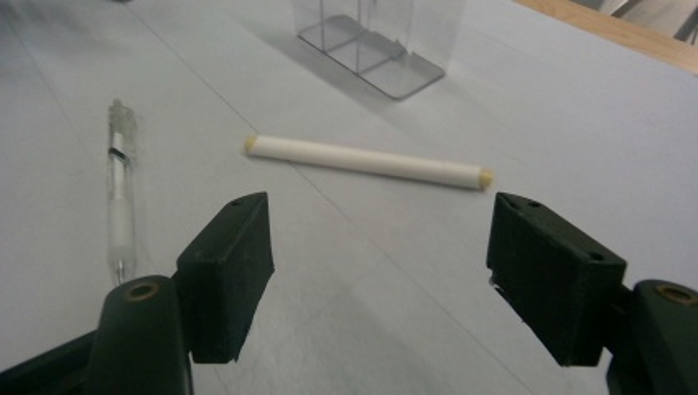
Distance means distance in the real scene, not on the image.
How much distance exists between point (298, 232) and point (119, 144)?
5.13 inches

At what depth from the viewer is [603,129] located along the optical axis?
24.3 centimetres

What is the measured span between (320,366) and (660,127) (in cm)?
27.3

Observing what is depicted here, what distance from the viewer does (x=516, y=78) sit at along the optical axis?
0.277 m

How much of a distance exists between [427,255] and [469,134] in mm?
100

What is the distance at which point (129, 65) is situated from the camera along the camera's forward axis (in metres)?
0.284

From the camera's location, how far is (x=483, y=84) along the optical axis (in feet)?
0.889

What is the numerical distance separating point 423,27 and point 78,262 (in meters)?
0.232

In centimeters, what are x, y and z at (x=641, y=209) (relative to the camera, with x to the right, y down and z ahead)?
(16.6, 0.7, 20.2)

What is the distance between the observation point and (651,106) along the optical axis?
0.850 ft

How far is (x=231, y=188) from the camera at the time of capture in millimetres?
207

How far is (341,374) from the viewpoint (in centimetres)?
14.8

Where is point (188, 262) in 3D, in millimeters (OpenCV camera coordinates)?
(-30, 12, 67)

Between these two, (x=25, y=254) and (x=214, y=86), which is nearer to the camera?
(x=25, y=254)

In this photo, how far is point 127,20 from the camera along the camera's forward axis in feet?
1.075

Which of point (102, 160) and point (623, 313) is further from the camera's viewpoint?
point (102, 160)

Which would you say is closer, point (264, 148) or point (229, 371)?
point (229, 371)

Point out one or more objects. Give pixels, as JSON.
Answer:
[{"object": "clear pen", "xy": [120, 193]}]
